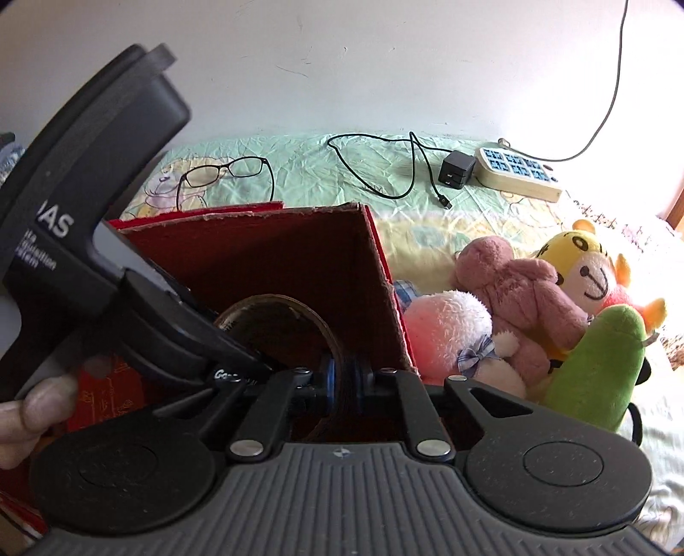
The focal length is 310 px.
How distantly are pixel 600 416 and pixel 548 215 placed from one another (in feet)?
1.25

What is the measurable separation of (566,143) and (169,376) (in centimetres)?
87.9

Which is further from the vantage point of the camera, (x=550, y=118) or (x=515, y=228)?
(x=550, y=118)

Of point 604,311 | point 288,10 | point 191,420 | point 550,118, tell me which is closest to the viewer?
point 191,420

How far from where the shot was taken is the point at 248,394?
81mm

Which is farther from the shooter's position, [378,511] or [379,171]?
[379,171]

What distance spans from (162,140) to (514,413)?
115mm

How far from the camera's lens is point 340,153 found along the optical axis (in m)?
0.52

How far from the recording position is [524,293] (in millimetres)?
255

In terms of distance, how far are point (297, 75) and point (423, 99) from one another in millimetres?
244

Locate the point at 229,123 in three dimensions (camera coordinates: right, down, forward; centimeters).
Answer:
(-21.8, -29.9, 53.5)

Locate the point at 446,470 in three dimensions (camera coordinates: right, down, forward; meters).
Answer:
(0.019, 0.035, 0.049)

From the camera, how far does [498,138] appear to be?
1.952 feet

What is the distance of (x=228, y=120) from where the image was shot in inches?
20.94

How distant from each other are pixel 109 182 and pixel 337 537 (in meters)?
0.09

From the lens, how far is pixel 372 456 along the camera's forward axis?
5.4cm

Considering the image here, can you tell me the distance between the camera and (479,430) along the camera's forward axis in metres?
0.06

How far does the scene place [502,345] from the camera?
241 mm

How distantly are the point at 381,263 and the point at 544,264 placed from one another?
192 mm

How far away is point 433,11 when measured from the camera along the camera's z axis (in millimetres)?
399

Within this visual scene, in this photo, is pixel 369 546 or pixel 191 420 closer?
pixel 369 546

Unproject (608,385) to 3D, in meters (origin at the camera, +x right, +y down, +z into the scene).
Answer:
(0.191, 0.077, 0.162)

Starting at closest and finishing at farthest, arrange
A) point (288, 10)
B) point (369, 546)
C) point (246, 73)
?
point (369, 546)
point (288, 10)
point (246, 73)
